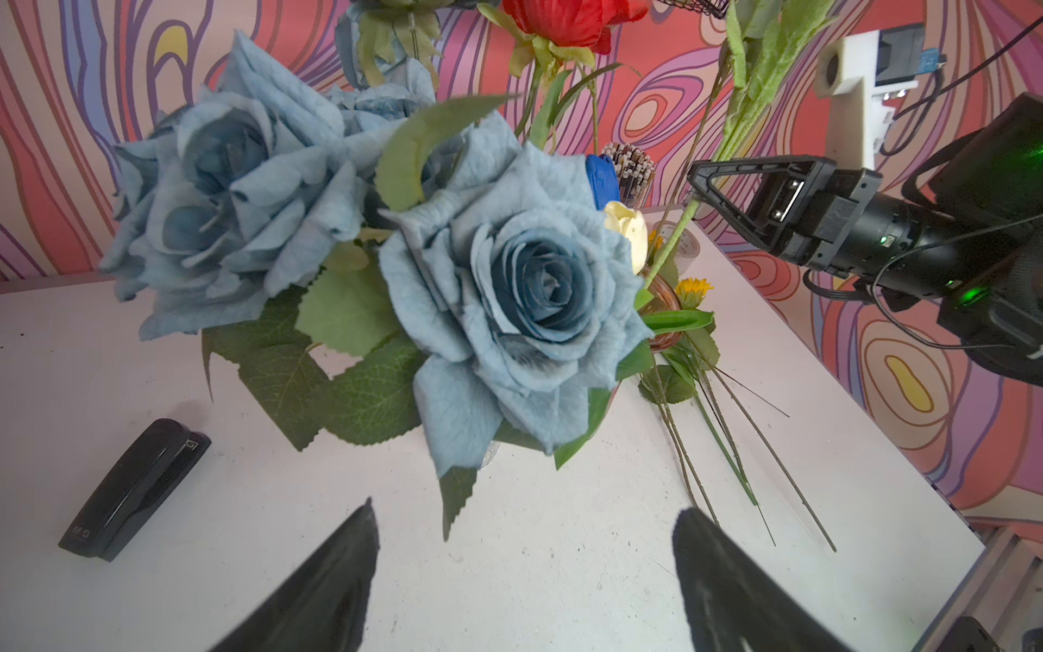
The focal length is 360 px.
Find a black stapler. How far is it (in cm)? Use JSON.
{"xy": [133, 490], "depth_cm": 30.1}
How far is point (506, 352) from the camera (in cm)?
10.4
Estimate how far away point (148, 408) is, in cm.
37.1
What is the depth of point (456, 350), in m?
0.096
